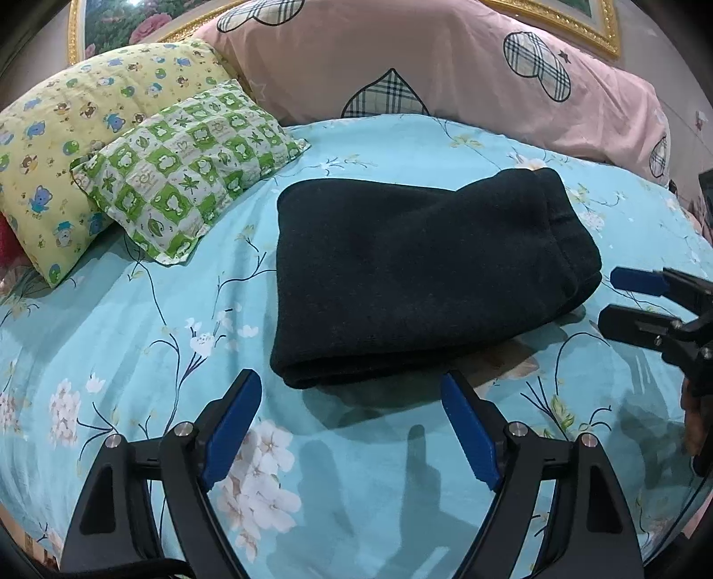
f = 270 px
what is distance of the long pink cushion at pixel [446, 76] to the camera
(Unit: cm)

I'd estimate 38 cm.

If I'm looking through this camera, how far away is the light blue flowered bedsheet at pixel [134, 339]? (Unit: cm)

Roughly 18 cm.

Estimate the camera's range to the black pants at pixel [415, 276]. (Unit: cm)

15 cm, roughly.

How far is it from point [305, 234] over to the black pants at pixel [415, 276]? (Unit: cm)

approx 7 cm

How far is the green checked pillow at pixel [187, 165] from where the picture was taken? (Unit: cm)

28 cm, roughly.

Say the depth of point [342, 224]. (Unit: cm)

Close to 16 cm.

